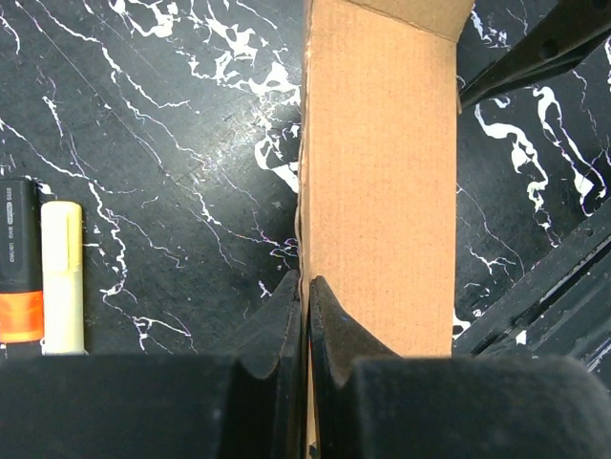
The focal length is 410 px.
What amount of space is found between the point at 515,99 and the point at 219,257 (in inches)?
10.06

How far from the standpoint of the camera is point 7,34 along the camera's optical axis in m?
0.268

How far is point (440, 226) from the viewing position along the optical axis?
198 mm

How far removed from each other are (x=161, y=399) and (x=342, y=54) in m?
0.160

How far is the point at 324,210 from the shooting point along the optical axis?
0.163 metres

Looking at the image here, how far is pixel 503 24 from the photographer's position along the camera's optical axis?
0.310 metres

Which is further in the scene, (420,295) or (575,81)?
(575,81)

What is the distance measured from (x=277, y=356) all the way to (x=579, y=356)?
37.0 cm

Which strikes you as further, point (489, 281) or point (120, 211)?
point (489, 281)

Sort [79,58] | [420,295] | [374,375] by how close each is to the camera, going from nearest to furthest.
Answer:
[374,375]
[420,295]
[79,58]

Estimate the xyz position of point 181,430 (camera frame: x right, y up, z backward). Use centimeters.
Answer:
(-0.9, -1.5, -3.0)

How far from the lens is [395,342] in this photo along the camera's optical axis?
0.612 ft

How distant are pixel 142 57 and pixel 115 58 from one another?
0.018 metres

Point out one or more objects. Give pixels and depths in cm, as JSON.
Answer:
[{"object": "box", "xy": [378, 172], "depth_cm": 17.7}, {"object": "pale yellow stick", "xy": [62, 273], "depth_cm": 26.9}, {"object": "orange-banded black marker", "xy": [17, 263], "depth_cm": 26.5}, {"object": "black rail", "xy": [583, 258], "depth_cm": 33.8}]

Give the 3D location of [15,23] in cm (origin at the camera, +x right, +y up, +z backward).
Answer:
(-18.7, 13.3, -26.8)

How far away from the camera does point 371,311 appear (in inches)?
7.00

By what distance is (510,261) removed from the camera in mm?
327

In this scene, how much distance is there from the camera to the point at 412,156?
0.613 ft
